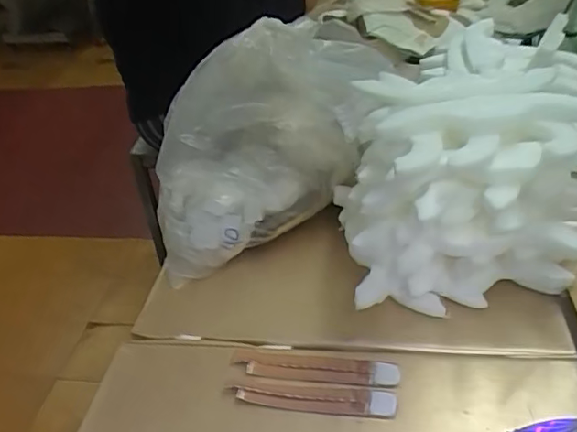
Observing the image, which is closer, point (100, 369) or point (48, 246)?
point (100, 369)

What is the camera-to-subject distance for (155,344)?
548mm

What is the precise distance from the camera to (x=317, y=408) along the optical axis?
18.38 inches

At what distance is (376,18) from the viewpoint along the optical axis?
842mm

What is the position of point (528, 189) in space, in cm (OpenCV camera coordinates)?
(21.3, -2.3, 48.3)

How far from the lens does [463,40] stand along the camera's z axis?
753 mm

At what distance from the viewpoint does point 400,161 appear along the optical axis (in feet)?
1.591

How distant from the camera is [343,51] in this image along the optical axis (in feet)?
2.024

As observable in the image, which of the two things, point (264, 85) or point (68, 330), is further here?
point (68, 330)

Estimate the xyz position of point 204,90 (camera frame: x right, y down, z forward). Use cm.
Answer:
(-9.5, -14.3, 61.9)

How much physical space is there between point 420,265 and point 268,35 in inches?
11.28

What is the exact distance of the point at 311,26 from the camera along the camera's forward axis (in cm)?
58.5

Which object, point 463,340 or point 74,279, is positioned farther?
point 74,279

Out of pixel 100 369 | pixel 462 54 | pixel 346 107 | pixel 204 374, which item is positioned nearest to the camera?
pixel 204 374

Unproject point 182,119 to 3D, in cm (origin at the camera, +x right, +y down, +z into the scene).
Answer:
(-11.7, -10.7, 60.1)

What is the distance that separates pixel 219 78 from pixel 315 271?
250 millimetres

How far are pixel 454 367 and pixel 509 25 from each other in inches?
29.31

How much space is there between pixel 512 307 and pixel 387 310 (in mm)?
122

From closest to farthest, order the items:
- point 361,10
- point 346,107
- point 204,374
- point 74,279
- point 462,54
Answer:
point 204,374, point 346,107, point 462,54, point 361,10, point 74,279

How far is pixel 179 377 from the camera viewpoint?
1.678 ft

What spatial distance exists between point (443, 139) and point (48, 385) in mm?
1244

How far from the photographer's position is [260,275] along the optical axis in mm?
678

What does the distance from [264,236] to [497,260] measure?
0.253 m
